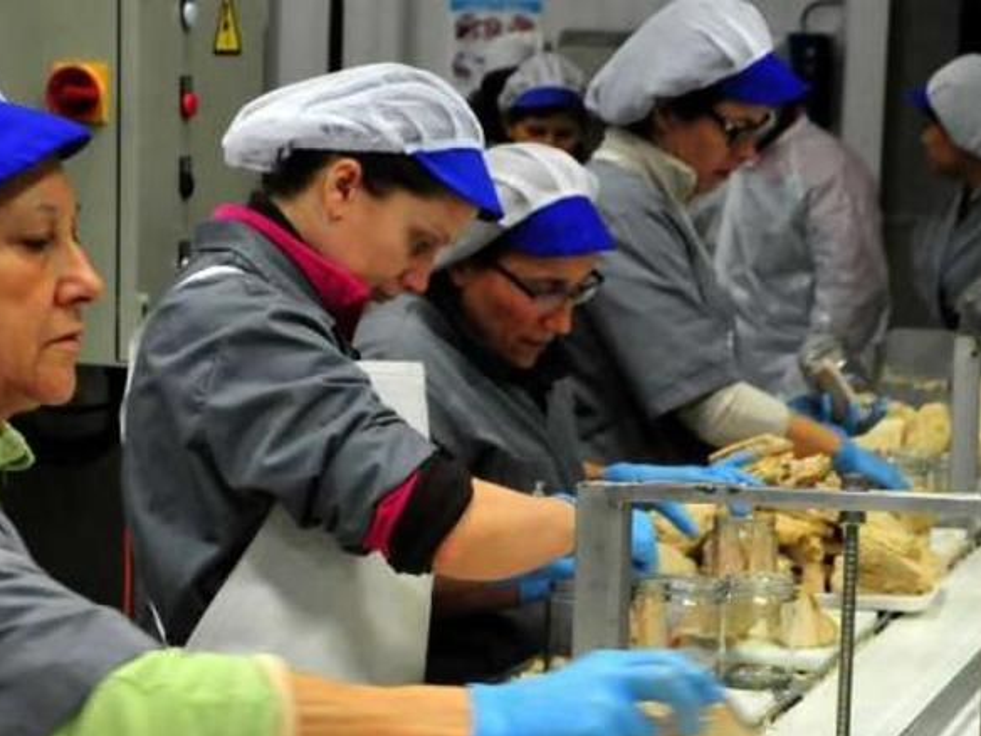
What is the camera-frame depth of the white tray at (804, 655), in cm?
238.7
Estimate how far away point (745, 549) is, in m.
2.580
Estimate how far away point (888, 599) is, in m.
2.770
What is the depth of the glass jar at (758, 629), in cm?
236.3
